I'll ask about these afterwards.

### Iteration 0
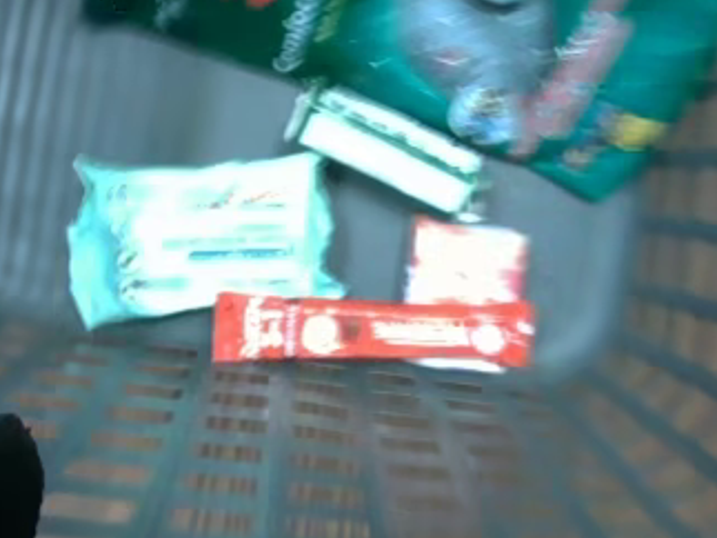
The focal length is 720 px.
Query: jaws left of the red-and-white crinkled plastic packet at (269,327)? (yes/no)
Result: No
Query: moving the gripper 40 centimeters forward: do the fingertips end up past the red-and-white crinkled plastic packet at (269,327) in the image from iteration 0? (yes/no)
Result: Yes

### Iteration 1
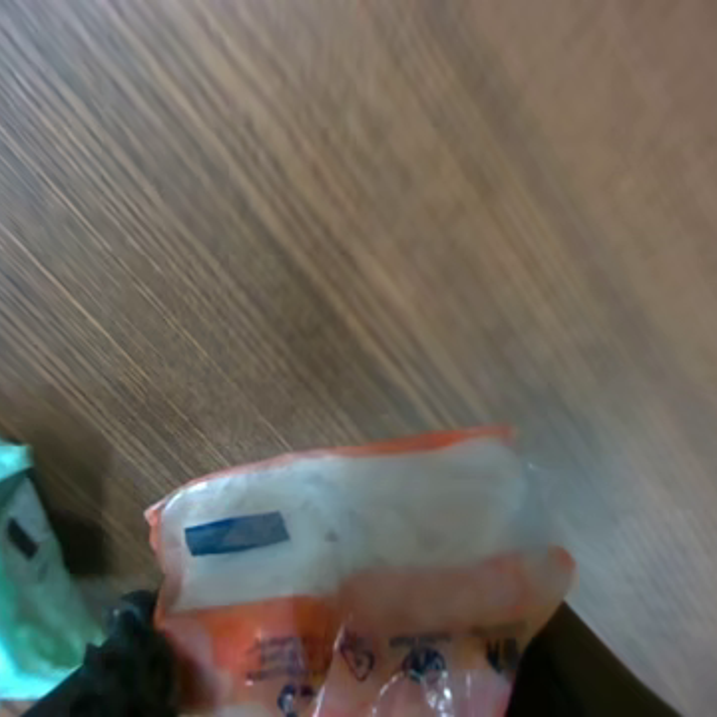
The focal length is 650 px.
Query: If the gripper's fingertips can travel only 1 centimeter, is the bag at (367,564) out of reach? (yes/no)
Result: Yes

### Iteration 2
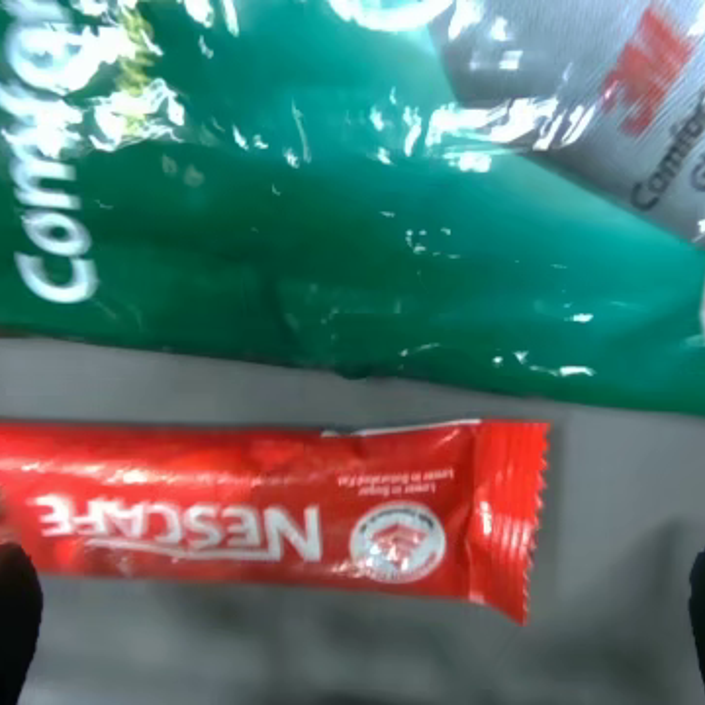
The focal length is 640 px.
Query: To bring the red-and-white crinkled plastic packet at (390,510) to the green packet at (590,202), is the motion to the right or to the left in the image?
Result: Right
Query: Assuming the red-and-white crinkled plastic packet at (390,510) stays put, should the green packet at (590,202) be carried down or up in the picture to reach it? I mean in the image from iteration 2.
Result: Down
